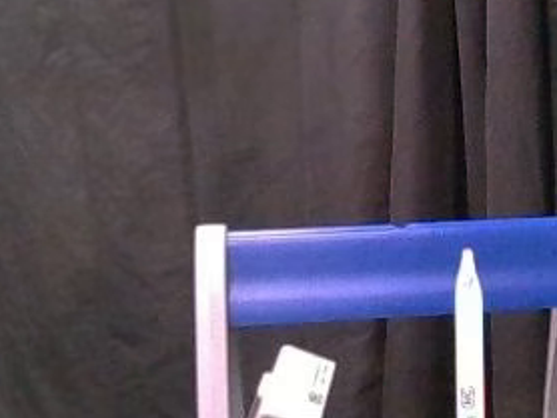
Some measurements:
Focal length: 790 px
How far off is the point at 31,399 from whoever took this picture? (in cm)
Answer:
I'd say 141.4 cm.
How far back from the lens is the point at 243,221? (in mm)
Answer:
Close to 1284 mm.
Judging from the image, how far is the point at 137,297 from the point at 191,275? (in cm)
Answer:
~10.0 cm
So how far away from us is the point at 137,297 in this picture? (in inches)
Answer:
That's 53.0 in.
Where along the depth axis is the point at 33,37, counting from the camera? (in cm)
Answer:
The camera is 135.6 cm from the point at 33,37.
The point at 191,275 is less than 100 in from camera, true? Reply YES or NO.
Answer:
YES
